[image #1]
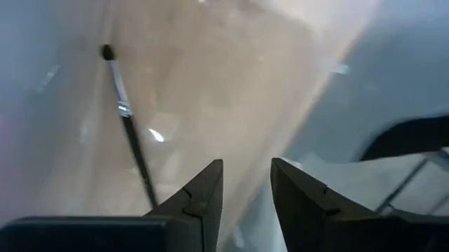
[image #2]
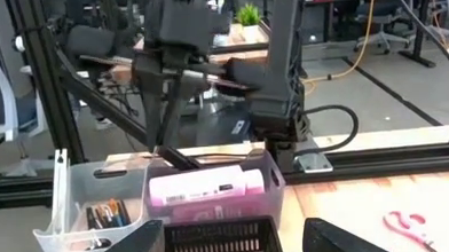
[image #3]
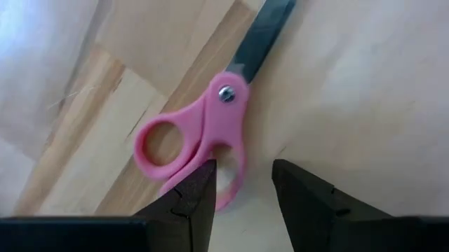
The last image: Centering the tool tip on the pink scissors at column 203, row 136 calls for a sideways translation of 0.020 m left.
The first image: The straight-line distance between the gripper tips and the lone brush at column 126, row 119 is 0.079 m.
